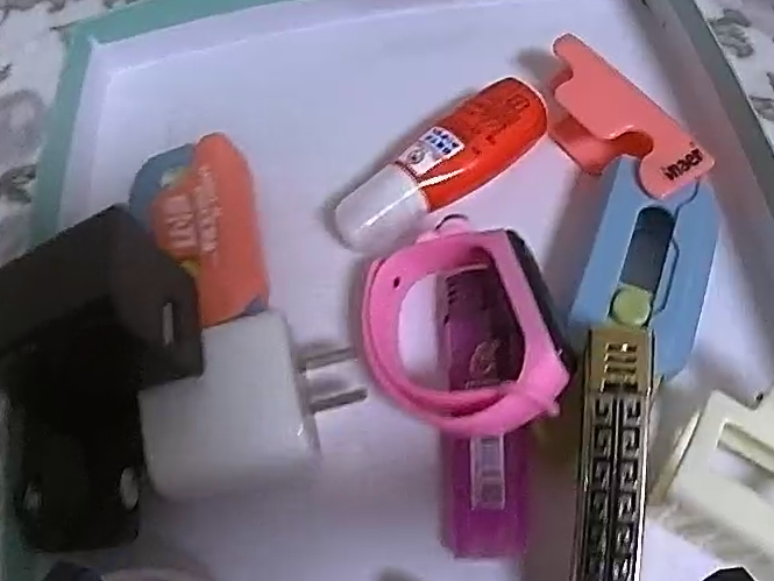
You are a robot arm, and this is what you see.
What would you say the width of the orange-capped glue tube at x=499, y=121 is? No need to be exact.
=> 0.02 m.
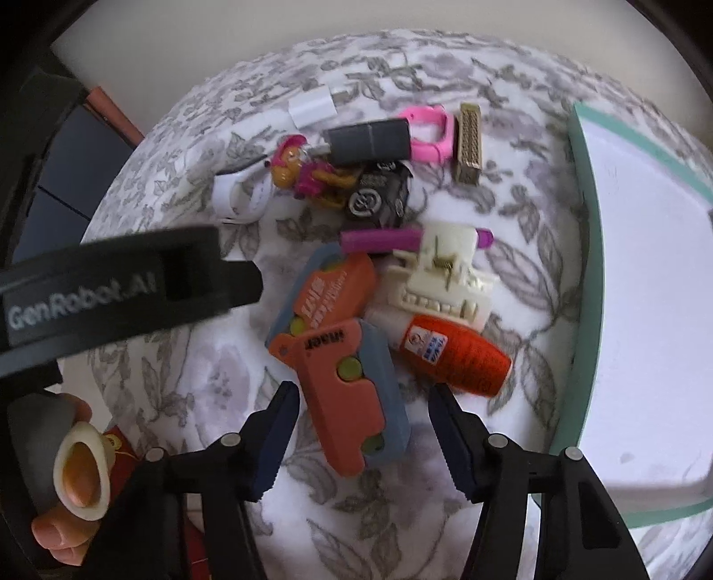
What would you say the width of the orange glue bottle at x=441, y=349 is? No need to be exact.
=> 0.03 m.
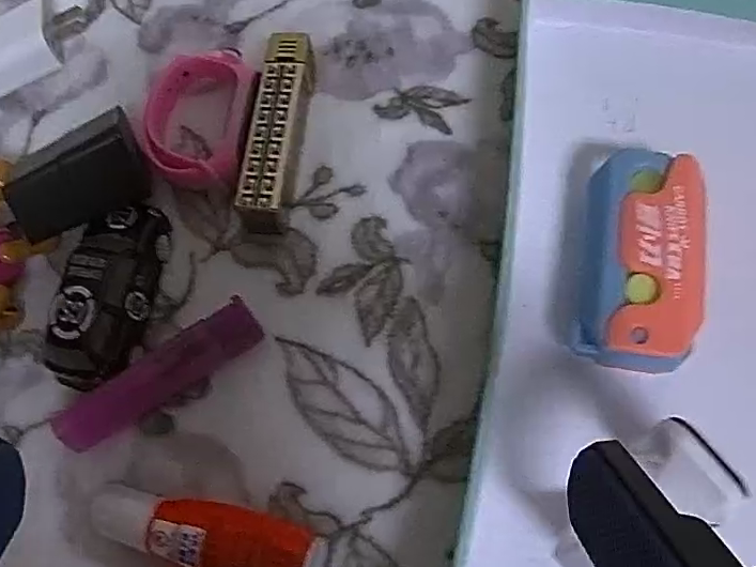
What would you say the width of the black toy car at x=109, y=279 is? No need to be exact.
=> 0.03 m.
